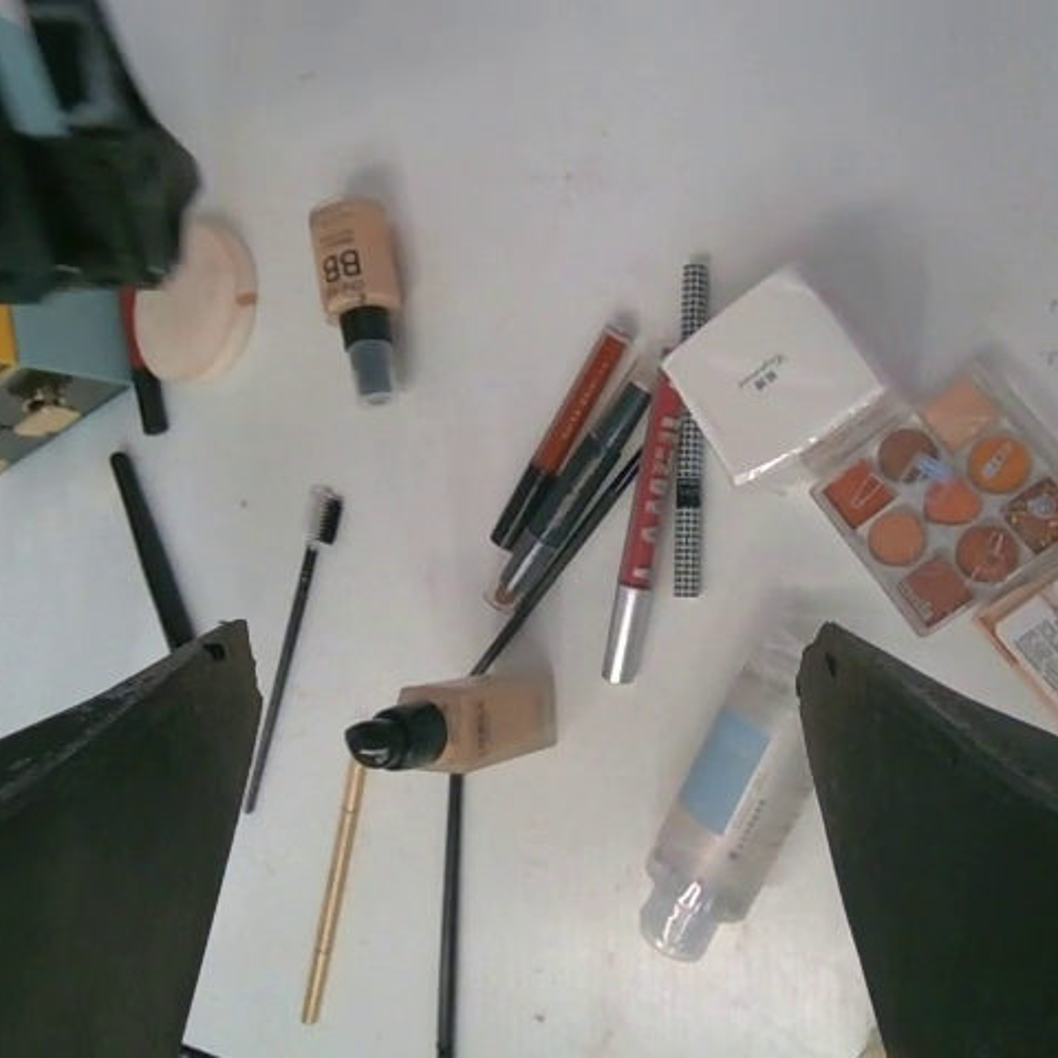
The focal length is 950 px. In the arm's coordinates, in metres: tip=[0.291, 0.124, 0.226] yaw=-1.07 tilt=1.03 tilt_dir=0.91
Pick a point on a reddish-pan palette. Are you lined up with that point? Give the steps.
Reddish-pan palette: at (955, 501)
Spot straight below the gripper: (873, 586)
Error right in the image ≈ 0.028 m
Error up in the image ≈ 0.029 m
Image right, in the arm's axes = (cos(yaw), sin(yaw)) = (cos(-1.07), sin(-1.07)) = (0.480, -0.877)
Image up, in the arm's axes = (-sin(yaw), cos(yaw)) = (0.877, 0.480)
Move = error right × image right + error up × image up = 0.028 × (0.480, -0.877) + 0.029 × (0.877, 0.480) = (0.039, -0.011) m
New position = tip + move = (0.291, 0.124) + (0.039, -0.011) = (0.330, 0.113) m
Distance to move = √(0.039² + (-0.011)²) = 0.041 m
Lined up (within 0.02 m)? 0.041 ≥ 0.02, so no
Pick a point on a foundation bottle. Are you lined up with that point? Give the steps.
Foundation bottle: at (474, 721)
Spot straight below the gripper: (873, 586)
Error right in the image ≈ -0.131 m
Error up in the image ≈ -0.052 m
Image right, in the arm's axes = (cos(yaw), sin(yaw)) = (cos(-1.07), sin(-1.07)) = (0.480, -0.877)
Image up, in the arm's axes = (-sin(yaw), cos(yaw)) = (0.877, 0.480)
Move = error right × image right + error up × image up = -0.131 × (0.480, -0.877) + (-0.052) × (0.877, 0.480) = (-0.108, 0.090) m
New position = tip + move = (0.291, 0.124) + (-0.108, 0.090) = (0.183, 0.214) m
Distance to move = √((-0.108)² + 0.090²) = 0.141 m
Lined up (within 0.02 m)? 0.141 ≥ 0.02, so no
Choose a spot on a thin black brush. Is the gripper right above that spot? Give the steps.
Thin black brush: at (327, 505)
Spot straight below the gripper: (873, 586)
Error right in the image ≈ -0.263 m
Error up in the image ≈ 0.032 m
Image right, in the arm's axes = (cos(yaw), sin(yaw)) = (cos(-1.07), sin(-1.07)) = (0.480, -0.877)
Image up, in the arm's axes = (-sin(yaw), cos(yaw)) = (0.877, 0.480)
Move = error right × image right + error up × image up = -0.263 × (0.480, -0.877) + 0.032 × (0.877, 0.480) = (-0.098, 0.246) m
New position = tip + move = (0.291, 0.124) + (-0.098, 0.246) = (0.193, 0.370) m
Distance to move = √((-0.098)² + 0.246²) = 0.265 m
Lined up (within 0.02 m)? 0.265 ≥ 0.02, so no
